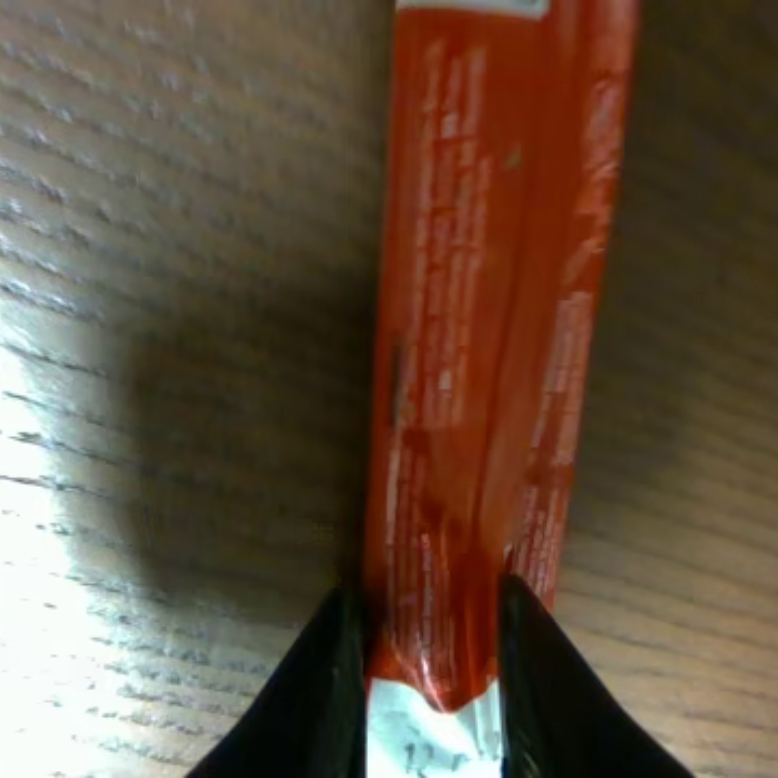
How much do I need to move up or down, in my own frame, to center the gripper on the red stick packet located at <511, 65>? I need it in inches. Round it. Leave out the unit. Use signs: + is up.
3

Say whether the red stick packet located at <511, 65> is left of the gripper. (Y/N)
N.

